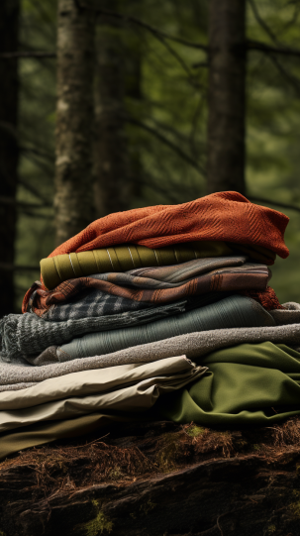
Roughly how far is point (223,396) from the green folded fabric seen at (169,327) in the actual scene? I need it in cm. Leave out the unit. 14.2
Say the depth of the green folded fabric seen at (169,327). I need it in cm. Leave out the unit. 105.8
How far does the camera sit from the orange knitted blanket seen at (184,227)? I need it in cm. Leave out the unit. 109.0
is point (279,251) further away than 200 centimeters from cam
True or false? False
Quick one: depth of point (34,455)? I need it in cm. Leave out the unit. 95.7
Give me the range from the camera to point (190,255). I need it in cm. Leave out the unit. 110.9
